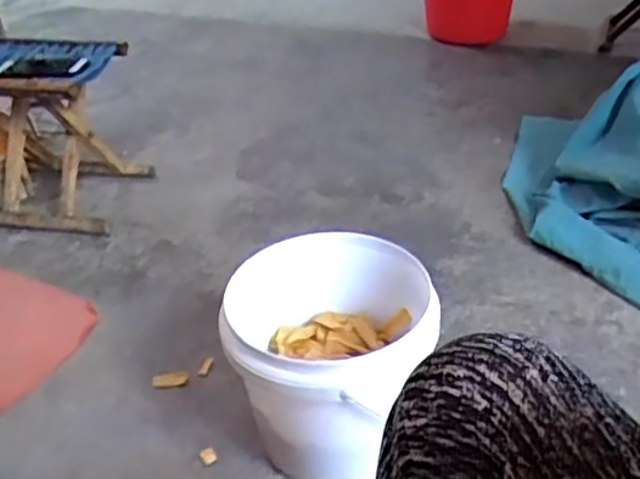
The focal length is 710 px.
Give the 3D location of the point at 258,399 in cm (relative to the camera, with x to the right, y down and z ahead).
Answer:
(-7.1, 18.5, 82.1)

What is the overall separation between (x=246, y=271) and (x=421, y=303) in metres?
0.245

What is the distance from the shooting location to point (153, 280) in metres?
1.218

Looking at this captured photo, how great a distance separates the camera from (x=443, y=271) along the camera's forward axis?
1219 millimetres

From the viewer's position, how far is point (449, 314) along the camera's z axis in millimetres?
1155

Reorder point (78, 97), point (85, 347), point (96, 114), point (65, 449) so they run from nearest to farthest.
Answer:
point (65, 449), point (85, 347), point (78, 97), point (96, 114)

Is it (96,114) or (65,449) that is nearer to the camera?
(65,449)

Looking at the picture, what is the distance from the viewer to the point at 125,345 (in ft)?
3.546

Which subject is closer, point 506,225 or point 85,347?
point 85,347

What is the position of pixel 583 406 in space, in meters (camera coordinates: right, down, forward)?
(0.145, 0.092, 0.385)

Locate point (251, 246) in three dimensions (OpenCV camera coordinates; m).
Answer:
(-0.121, 0.012, 1.257)

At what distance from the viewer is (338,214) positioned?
138.5cm

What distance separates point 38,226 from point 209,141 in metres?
0.426

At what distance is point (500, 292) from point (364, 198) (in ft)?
1.187

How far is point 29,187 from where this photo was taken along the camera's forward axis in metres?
1.438

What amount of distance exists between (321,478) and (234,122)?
3.188 ft

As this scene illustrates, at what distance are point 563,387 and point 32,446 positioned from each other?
78.5 centimetres

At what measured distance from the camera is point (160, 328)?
1117mm

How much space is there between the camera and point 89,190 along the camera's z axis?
1417 millimetres

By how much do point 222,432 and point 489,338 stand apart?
1.964 feet

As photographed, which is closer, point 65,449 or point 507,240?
point 65,449

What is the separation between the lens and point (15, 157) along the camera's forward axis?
1372 millimetres

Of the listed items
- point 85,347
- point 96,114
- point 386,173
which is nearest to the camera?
point 85,347
